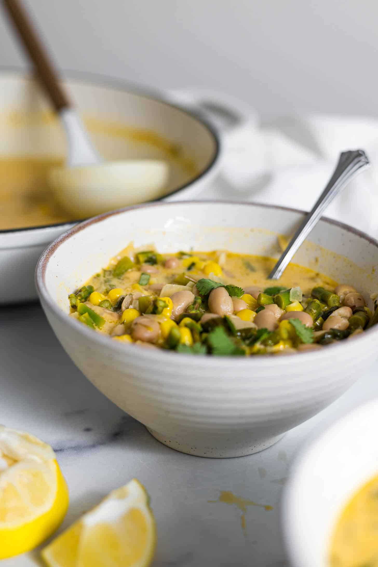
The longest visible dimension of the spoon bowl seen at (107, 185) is 8 centimeters.
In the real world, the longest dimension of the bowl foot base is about 7 centimeters.
